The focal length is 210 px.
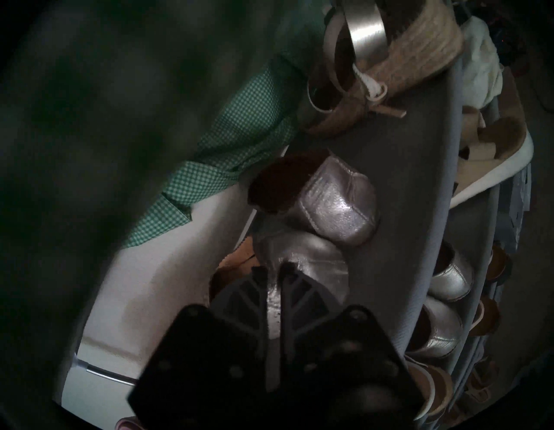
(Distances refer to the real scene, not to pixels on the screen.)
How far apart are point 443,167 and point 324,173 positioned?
81mm

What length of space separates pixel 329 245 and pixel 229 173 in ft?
0.707

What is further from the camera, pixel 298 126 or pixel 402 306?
pixel 298 126

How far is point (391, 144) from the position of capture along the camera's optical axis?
182 millimetres

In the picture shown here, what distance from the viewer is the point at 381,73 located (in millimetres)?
164

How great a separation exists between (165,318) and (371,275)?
0.324 meters

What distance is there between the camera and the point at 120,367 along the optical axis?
278 millimetres

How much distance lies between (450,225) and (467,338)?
7.74 inches

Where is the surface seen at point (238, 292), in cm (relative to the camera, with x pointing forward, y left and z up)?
(9.6, 1.7, -3.7)

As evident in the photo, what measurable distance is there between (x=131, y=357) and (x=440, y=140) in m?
0.481

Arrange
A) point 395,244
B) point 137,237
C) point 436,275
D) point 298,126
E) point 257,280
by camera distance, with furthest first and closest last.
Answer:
1. point 298,126
2. point 137,237
3. point 436,275
4. point 395,244
5. point 257,280

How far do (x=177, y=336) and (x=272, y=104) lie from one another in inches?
14.19

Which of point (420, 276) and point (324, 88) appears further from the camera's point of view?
point (324, 88)

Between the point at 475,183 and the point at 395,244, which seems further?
the point at 475,183

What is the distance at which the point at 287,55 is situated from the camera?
0.340 metres

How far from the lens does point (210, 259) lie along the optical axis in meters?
0.343

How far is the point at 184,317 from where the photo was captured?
74mm

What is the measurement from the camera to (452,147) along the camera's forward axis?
0.425 ft

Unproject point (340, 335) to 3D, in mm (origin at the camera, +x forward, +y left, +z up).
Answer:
(69, -23, -42)

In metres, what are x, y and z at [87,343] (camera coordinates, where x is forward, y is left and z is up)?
(0.254, 0.291, -0.200)

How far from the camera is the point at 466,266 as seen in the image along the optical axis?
0.200m

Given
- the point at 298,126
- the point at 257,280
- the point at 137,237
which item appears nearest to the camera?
the point at 257,280

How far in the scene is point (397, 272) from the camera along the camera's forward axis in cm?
12.9
